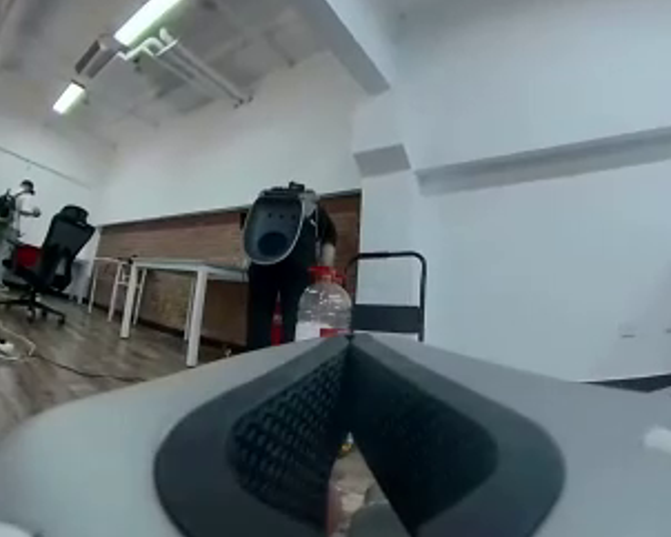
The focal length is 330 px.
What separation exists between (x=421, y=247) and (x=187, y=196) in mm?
11093

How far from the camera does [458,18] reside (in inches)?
315.78

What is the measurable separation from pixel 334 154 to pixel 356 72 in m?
2.993

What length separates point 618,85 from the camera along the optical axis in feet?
18.709

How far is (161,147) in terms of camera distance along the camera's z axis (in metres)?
16.830

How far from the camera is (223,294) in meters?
12.395

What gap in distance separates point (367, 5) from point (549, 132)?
590.2 centimetres

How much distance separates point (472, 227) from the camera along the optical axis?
7971 millimetres

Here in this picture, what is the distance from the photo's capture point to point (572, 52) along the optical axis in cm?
627.0

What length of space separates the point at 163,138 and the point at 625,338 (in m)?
21.142

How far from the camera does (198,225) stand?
14.165 meters

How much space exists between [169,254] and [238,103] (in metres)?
7.718

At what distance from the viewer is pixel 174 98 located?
15.328 meters

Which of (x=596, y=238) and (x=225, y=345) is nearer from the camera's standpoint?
(x=596, y=238)

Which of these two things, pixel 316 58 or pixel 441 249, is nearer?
pixel 441 249

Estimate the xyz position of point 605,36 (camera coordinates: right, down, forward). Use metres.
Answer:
(7.090, -5.566, 5.765)

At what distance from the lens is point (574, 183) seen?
6.687 meters

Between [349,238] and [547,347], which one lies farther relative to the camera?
[349,238]

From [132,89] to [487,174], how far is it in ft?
58.738

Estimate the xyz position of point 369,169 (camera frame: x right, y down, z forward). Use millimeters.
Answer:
(986, -2796, 9248)

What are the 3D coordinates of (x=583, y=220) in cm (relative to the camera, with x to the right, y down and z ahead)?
(561.9, -81.7, 656.1)
